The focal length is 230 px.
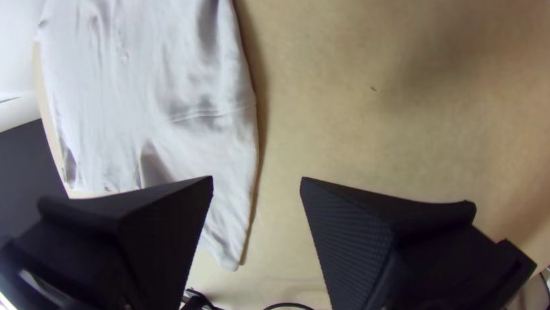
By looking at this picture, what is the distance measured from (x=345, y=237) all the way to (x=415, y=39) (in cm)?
11.5

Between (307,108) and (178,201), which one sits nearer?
(178,201)

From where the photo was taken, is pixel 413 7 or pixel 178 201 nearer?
pixel 178 201

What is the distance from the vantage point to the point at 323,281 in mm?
204

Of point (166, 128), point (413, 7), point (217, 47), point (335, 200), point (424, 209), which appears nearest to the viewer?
point (424, 209)

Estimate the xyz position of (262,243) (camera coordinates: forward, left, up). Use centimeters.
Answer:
(21.2, 1.1, -8.7)

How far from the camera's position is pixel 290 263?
209 mm

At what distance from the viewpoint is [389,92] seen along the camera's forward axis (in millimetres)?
122

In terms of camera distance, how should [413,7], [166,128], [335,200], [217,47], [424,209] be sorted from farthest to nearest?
1. [166,128]
2. [217,47]
3. [413,7]
4. [335,200]
5. [424,209]

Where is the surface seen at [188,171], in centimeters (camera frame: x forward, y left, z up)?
(21.2, 8.4, -1.8)

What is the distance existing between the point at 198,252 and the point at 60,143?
48.1 centimetres

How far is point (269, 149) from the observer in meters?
0.168

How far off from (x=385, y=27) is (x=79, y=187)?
65.4 centimetres

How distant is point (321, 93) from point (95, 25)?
300mm

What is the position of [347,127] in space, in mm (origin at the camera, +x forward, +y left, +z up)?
(140, -47, 17)

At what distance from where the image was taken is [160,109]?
0.196 m

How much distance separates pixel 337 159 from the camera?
0.152 meters

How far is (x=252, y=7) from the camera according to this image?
0.130 meters

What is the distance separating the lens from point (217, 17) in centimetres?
14.0

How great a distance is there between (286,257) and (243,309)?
17.6cm

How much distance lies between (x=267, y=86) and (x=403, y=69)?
0.294 feet

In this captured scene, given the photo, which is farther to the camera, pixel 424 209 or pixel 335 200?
pixel 335 200

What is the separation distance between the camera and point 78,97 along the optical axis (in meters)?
0.265
